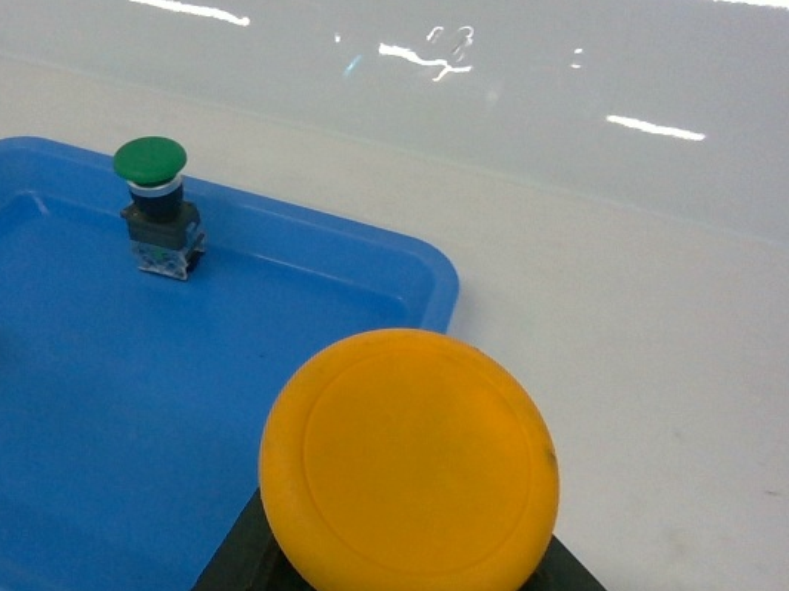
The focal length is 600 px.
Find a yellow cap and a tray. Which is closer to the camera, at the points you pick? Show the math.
Yellow cap: at (409, 474), depth: about 7.1 cm
Tray: at (51, 482), depth: about 27.2 cm
Compare the depths: 7.1 < 27.2
Answer: yellow cap
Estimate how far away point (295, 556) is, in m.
0.069
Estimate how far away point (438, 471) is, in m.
0.071
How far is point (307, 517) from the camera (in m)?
0.068
